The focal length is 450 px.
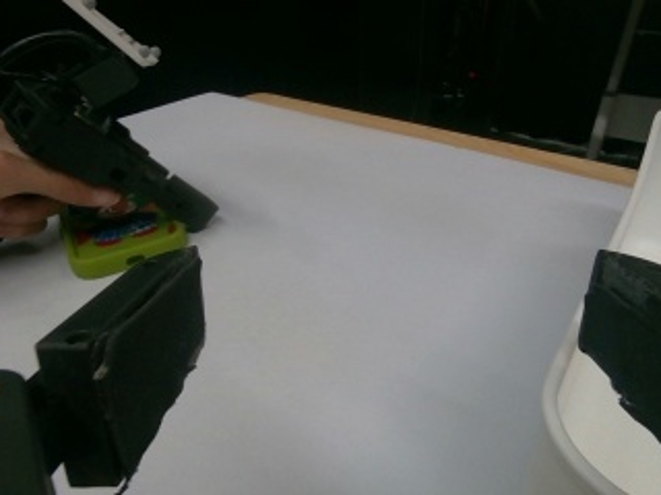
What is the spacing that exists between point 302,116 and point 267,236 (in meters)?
0.284

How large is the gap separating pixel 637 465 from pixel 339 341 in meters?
0.140

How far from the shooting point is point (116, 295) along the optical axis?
0.075 meters

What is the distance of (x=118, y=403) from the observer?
6.5 centimetres

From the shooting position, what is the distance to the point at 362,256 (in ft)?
1.003

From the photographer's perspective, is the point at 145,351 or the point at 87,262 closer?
the point at 145,351

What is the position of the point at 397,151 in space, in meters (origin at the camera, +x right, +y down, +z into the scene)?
(0.070, -0.100, 0.463)

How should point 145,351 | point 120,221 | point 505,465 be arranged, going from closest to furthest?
point 145,351
point 505,465
point 120,221

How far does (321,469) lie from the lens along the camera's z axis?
0.182m

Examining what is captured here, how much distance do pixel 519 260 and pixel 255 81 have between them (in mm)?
1474

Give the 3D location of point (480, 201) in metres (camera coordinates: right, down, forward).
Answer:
(0.124, -0.038, 0.366)

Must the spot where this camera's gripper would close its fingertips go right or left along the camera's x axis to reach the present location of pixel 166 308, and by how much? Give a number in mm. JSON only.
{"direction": "left", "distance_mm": 41}

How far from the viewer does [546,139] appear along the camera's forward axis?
1.991 metres

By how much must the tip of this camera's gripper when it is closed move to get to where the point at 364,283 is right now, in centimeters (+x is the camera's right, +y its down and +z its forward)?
(0.9, 1.6, 16.9)

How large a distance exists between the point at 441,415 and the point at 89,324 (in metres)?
0.171

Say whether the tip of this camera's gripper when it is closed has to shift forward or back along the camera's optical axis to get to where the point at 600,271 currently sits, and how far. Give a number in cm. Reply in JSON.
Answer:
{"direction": "back", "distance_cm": 2.5}

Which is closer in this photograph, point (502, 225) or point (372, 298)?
point (372, 298)

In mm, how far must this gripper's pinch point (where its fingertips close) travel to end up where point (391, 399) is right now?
117

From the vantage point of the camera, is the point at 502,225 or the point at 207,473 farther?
the point at 502,225

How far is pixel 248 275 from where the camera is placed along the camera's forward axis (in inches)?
11.51

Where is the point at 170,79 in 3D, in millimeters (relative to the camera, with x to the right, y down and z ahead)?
(-462, -488, 1310)

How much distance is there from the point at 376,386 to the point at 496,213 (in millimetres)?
198

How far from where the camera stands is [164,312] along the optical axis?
0.078m

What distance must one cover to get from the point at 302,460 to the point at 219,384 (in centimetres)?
5.9

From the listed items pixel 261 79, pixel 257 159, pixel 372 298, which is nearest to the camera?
pixel 372 298

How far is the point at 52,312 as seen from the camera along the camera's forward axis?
0.881ft

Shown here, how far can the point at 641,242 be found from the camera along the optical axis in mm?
293
